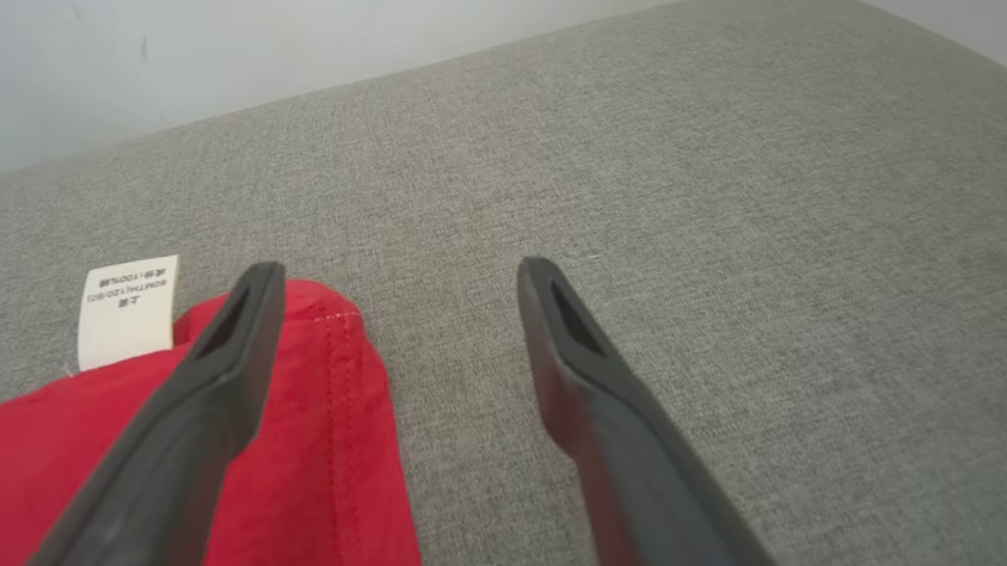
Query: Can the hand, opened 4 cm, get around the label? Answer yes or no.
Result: Yes.
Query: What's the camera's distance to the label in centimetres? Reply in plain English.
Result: From the viewpoint of this photo, the label is 14.9 cm away.
